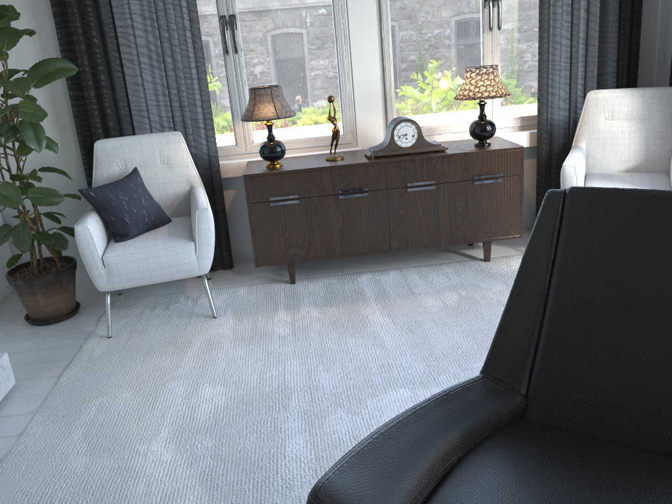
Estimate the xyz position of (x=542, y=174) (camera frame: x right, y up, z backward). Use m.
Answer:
(1.17, 0.31, -3.31)

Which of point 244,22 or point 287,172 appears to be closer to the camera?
point 287,172

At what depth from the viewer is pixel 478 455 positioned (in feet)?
3.78

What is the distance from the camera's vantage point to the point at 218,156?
3146mm

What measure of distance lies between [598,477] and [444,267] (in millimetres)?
2021

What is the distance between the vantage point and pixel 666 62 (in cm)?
332

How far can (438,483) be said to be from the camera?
3.61 ft

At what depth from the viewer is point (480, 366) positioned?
2.11 m

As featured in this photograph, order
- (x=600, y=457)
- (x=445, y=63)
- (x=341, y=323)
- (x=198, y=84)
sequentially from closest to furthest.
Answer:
(x=600, y=457)
(x=341, y=323)
(x=198, y=84)
(x=445, y=63)

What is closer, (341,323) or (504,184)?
(341,323)

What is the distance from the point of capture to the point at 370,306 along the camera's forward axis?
2.70m

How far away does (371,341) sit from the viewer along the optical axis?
7.76ft

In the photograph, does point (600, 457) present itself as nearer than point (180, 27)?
Yes

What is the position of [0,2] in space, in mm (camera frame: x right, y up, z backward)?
(-1704, 1146, -2952)

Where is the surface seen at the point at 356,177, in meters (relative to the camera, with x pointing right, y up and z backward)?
(0.10, 0.25, -2.86)

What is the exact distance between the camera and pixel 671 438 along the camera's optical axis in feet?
3.71

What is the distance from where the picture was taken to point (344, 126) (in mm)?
3274

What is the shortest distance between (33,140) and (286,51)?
1359 millimetres

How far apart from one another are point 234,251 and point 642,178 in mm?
2231

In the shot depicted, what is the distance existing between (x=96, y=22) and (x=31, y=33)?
47 centimetres

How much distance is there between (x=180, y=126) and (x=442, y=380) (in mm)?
1879

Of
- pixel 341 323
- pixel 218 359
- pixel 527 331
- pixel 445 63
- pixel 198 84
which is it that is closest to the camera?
pixel 527 331

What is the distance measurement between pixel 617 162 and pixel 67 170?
9.86ft
